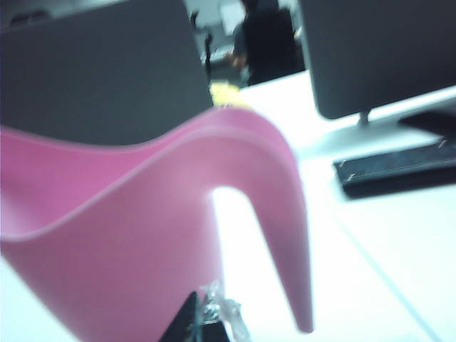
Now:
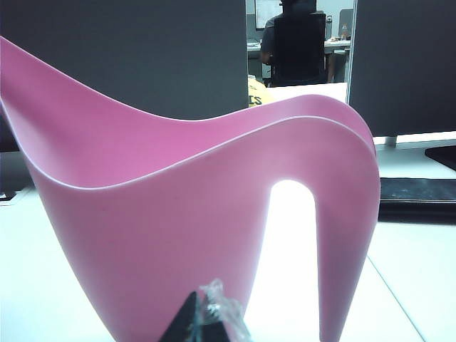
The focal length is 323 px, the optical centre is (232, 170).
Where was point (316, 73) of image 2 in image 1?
[294, 62]
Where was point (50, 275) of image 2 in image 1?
[47, 320]
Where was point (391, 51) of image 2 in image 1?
[341, 32]
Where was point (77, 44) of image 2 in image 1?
[39, 93]
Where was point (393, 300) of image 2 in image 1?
[375, 274]
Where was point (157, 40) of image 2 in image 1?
[114, 72]
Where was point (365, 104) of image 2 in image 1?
[329, 88]
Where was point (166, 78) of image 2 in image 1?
[131, 105]
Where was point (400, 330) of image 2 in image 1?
[384, 302]
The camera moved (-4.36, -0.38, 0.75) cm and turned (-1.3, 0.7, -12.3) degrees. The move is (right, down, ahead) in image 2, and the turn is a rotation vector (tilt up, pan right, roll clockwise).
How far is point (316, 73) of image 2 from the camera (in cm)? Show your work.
In image 1: (294, 62)
Lens distortion: small
Corrected for the turn = (294, 62) rotated by (1.3, -0.7, 12.3) degrees = (313, 70)
Shift in x = 313 − 316 = -3 px, too small to triangulate
Depth by eye ≈ 302.9 cm
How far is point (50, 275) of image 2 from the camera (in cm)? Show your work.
In image 1: (47, 320)
Lens distortion: small
Corrected for the turn = (47, 320) rotated by (1.3, -0.7, 12.3) degrees = (16, 269)
Shift in x = 16 − 50 = -34 px
Pixels from centre = 16 − 232 = -216 px
Depth = (focal length × move right − pixels from centre × move ahead) / shift = (323 × (-4.36) − (-216) × 0.75) / (-34) = (-1408.28 − (-162)) / (-34) = -1246.28 / (-34) = 36.7 cm
